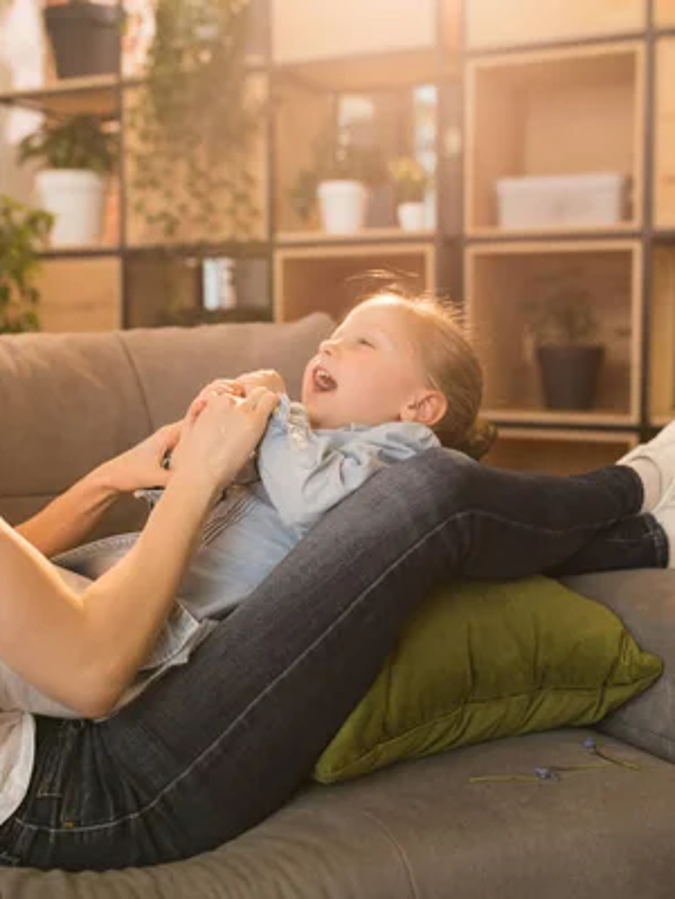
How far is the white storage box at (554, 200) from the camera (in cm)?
315.6
